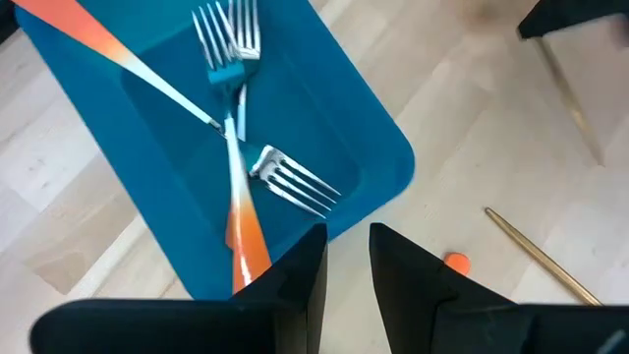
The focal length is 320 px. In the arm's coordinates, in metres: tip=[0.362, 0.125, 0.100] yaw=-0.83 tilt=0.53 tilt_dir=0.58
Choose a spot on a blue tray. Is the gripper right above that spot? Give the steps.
Blue tray: pixel (317, 116)
Going straight down, the gripper lands at: (318, 236)
Error right in the picture ≈ -0.001 m
Error up in the picture ≈ 0.083 m
Picture right, in the arm's axes = (cos(yaw), sin(yaw)) = (cos(-0.83), sin(-0.83)) = (0.675, -0.738)
Picture up, in the arm's axes = (-sin(yaw), cos(yaw)) = (0.738, 0.675)
Move = error right × picture right + error up × picture up = -0.001 × (0.675, -0.738) + 0.083 × (0.738, 0.675) = (0.061, 0.057) m
New position = tip + move = (0.362, 0.125) + (0.061, 0.057) = (0.423, 0.182) m
Length of the move = √(0.061² + 0.057²) = 0.083 m
Lined up (within 0.02 m)? 0.083 ≥ 0.02, so no
